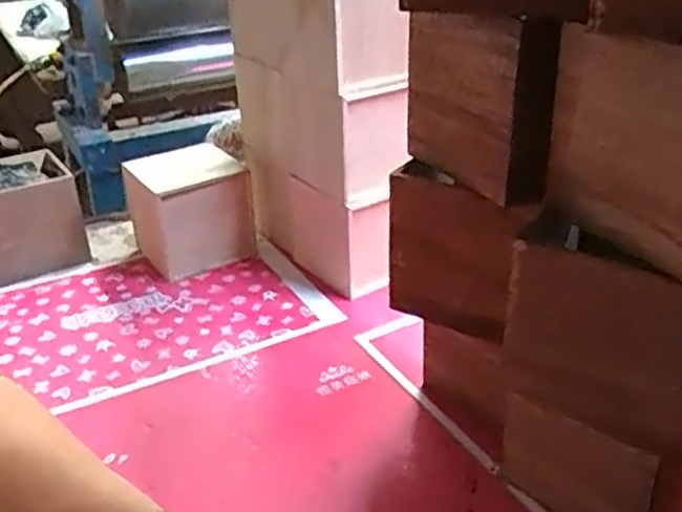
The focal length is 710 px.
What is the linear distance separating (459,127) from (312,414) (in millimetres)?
320

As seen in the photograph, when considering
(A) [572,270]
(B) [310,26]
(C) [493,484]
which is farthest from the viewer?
(B) [310,26]

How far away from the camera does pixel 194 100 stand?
1219 millimetres

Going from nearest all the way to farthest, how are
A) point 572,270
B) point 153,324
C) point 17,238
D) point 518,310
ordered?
point 572,270
point 518,310
point 153,324
point 17,238

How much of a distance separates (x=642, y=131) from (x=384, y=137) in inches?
15.82

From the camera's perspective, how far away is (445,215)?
21.13 inches

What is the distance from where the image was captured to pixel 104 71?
108.5 cm

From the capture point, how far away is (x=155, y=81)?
49.81 inches

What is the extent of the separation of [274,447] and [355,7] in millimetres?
415

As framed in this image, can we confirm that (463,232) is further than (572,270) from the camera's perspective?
Yes

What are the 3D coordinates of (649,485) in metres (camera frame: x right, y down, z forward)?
(0.207, 0.154, 0.478)

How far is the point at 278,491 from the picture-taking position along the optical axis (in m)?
0.60

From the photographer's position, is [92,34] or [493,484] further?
[92,34]

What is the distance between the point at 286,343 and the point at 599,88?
463mm

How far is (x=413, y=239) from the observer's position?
565mm

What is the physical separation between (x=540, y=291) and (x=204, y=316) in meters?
0.47

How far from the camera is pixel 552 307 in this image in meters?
0.46

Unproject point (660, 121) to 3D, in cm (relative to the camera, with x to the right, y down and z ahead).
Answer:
(16.4, -6.9, 36.5)

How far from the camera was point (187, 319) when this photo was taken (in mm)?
827

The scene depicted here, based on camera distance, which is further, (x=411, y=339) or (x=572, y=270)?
(x=411, y=339)

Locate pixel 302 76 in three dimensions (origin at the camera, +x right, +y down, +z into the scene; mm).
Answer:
(-40, -190, 752)

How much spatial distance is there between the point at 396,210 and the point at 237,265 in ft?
1.33

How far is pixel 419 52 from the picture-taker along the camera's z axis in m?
0.51
